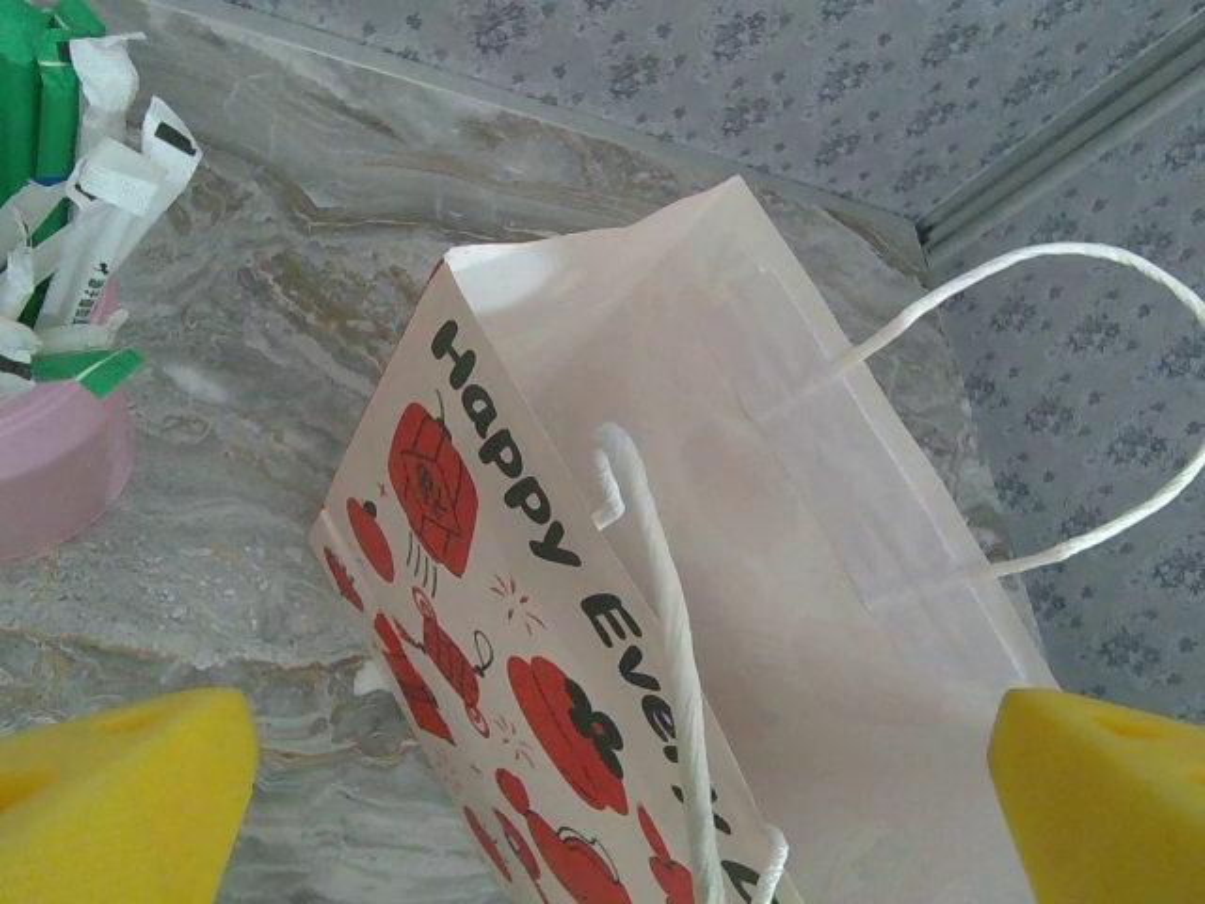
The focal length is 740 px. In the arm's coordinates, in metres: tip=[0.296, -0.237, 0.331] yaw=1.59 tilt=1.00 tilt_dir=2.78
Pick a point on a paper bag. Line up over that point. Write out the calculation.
Paper bag: at (567, 624)
Where the gripper would land: (280, 786)
Offset right in the picture: about 0.037 m
Offset up in the picture: about 0.036 m
Picture right, in the arm's axes = (cos(yaw), sin(yaw)) = (cos(1.59), sin(1.59)) = (-0.019, 1.000)
Picture up, in the arm's axes = (-sin(yaw), cos(yaw)) = (-1.000, -0.019)
Move = offset right * picture right + offset up * picture up = 0.037 * (-0.019, 1.000) + 0.036 * (-1.000, -0.019) = (-0.037, 0.036) m
Target = tip + move = (0.296, -0.237) + (-0.037, 0.036) = (0.259, -0.201) m
Length of the move = sqrt((-0.037)^2 + 0.036^2) = 0.052 m
Already lined up (within 0.02 m)? 0.052 >= 0.02, so no
